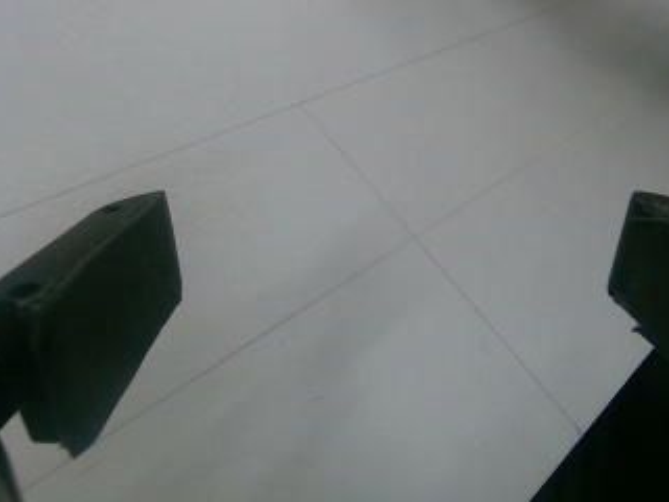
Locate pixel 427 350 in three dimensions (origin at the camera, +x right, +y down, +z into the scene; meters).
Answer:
(0.038, 0.041, 0.183)

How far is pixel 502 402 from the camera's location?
178 millimetres

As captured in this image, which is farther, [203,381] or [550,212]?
[550,212]

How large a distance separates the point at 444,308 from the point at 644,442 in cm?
9.9

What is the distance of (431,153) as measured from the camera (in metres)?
0.236

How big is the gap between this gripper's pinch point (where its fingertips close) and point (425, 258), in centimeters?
10.2

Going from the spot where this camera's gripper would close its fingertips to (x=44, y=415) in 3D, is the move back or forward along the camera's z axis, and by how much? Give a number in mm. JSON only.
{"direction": "back", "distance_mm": 45}

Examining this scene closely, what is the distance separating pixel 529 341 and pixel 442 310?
1.64 inches

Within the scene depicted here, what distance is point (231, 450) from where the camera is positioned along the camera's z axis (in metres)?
0.154

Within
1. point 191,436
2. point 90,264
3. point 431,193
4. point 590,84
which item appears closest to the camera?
point 90,264

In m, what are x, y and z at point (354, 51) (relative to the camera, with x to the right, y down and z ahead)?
(0.012, -0.116, 0.264)

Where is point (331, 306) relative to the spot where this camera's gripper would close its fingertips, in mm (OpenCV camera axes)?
(-13, 27, 78)

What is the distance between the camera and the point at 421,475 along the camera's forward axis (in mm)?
159

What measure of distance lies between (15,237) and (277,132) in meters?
0.115

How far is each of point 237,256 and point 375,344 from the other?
66mm

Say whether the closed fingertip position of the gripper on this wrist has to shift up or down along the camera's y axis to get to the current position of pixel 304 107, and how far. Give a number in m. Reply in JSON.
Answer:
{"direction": "up", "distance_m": 0.069}

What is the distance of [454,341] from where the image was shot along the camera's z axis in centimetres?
18.7

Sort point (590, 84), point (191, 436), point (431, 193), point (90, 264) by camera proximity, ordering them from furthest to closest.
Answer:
point (590, 84) > point (431, 193) > point (191, 436) > point (90, 264)

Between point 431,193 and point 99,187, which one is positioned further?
point 431,193

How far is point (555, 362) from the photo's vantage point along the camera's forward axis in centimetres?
19.0

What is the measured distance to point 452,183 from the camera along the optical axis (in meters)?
0.229

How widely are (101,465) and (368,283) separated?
113 millimetres

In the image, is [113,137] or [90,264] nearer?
[90,264]

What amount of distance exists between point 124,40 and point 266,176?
0.106m

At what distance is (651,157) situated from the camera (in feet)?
0.885

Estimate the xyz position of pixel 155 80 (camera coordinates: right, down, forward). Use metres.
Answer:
(-0.086, -0.083, 0.226)

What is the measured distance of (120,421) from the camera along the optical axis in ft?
0.501
